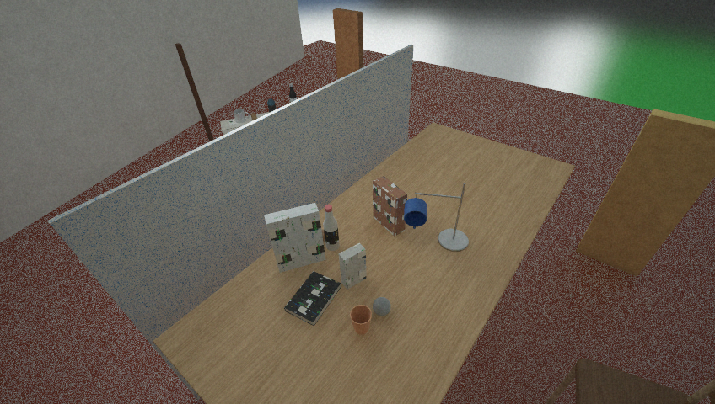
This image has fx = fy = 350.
1. camera distance: the book at <313, 298> less than point <402, 231>? Answer yes or no.
yes
2. Guess how far the mug at <415, 216> is from the lens. Reply in plain English.
From the viewpoint of this photo, the mug at <415, 216> is 1.46 metres away.
3. Tell me the distance from the viewpoint to the ball at <381, 306>. Reply in plain English.
The estimated depth of the ball at <381, 306> from the camera is 1.24 metres.
